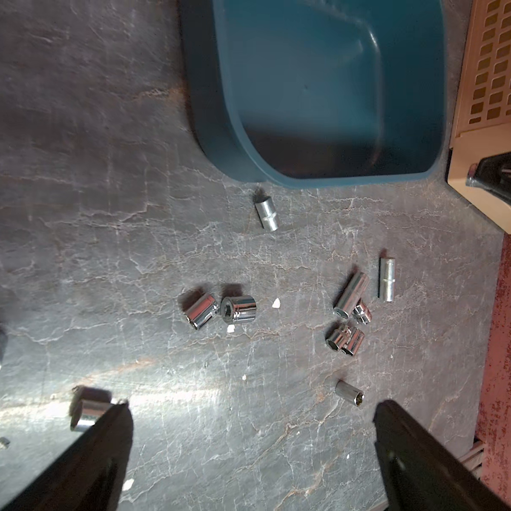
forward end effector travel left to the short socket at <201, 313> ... 9.5cm
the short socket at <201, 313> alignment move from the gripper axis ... Left: 3.5cm; down: 3.4cm
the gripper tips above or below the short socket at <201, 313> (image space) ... Below
